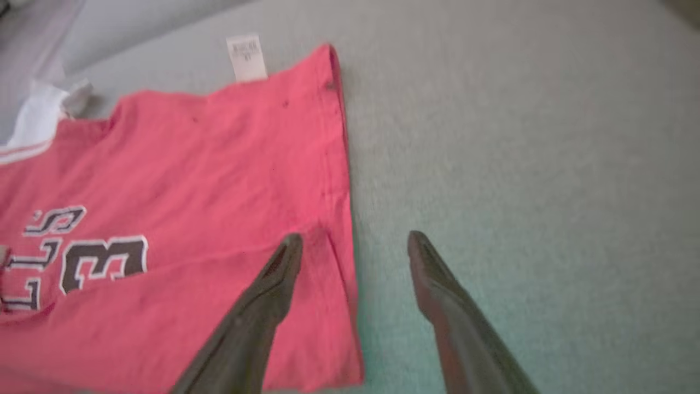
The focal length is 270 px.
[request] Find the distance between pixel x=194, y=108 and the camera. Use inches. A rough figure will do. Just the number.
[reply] 9
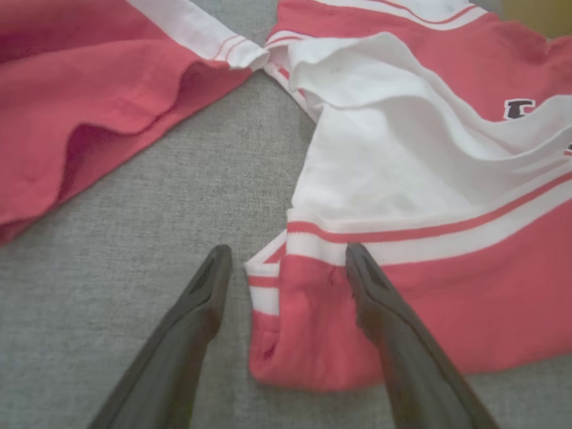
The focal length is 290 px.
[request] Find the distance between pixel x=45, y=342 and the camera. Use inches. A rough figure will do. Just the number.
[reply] 3
